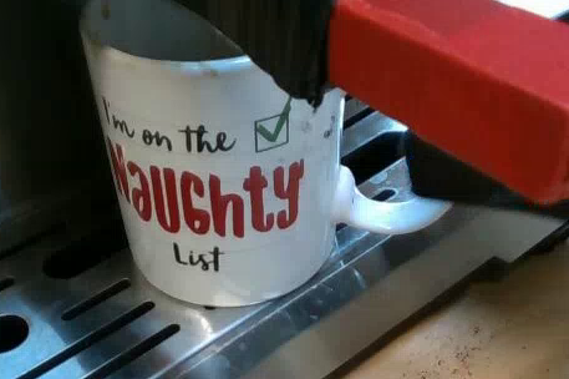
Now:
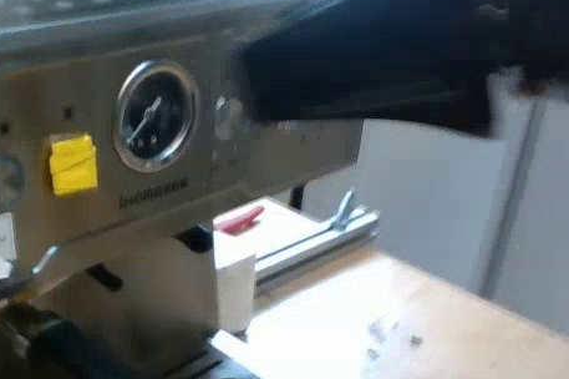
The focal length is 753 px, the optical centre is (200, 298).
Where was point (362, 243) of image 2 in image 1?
out of view
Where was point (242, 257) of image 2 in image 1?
out of view
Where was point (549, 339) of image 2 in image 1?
out of view
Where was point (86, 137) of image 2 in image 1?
out of view
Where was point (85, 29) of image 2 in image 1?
out of view
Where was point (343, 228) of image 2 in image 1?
out of view
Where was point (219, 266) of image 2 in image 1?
out of view
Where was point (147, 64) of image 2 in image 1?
out of view
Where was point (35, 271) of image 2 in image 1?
out of view
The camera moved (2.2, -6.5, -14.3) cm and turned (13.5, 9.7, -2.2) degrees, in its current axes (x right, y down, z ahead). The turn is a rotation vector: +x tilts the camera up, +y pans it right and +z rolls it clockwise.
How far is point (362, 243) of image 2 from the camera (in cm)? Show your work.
In image 1: out of view, so can't triangulate
Estimated depth ≈ 83.3 cm
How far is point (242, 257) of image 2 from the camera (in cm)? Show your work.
In image 1: out of view, so can't triangulate
Estimated depth ≈ 64.9 cm
